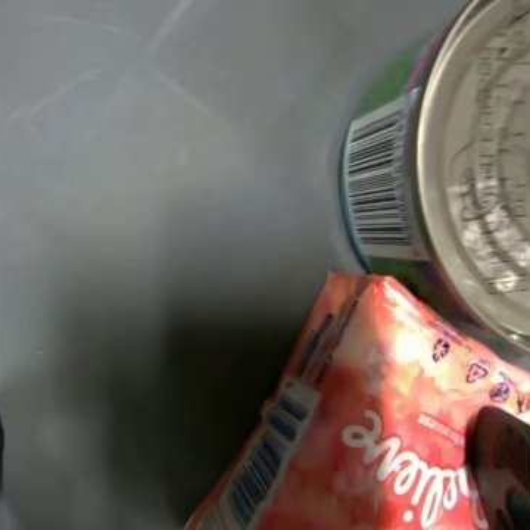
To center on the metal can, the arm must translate right.
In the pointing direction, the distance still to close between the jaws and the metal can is 12 millimetres.
